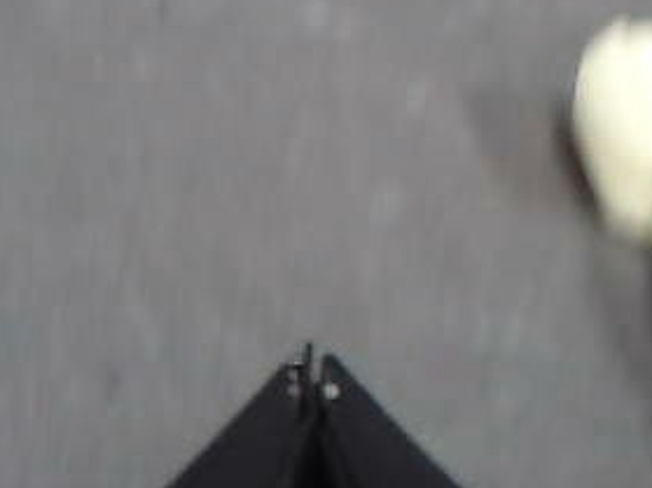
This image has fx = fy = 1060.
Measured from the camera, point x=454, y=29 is 54.4 centimeters away.
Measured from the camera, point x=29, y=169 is 38.6 centimeters away.
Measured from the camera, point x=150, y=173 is 39.6 centimeters away.
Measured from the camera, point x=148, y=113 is 43.0 centimeters away.
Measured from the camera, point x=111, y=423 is 29.8 centimeters away.
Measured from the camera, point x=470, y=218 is 40.8 centimeters away.
